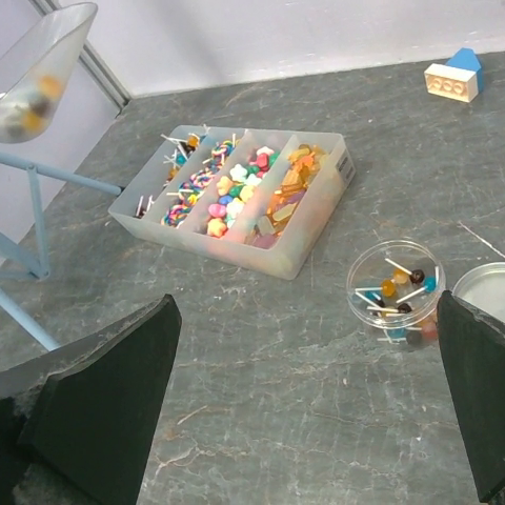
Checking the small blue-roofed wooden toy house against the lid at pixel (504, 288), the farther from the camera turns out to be the small blue-roofed wooden toy house.
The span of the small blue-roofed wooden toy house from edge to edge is 66 mm.
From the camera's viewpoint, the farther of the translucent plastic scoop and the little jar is the little jar.
